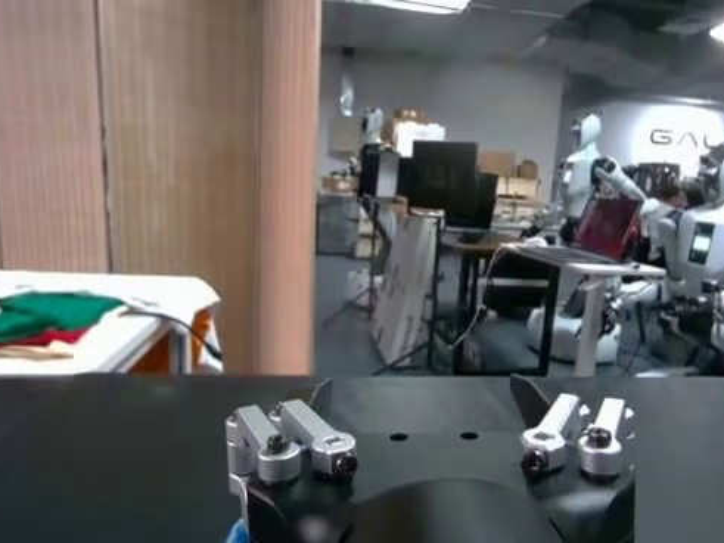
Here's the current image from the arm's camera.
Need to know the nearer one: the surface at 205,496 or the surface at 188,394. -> surface at 205,496
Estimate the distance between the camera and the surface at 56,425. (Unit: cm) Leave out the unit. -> 39.7
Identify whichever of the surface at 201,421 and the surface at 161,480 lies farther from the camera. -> surface at 201,421
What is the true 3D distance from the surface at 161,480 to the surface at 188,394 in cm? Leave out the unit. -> 12.1
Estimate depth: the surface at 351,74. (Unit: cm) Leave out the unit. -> 376.5
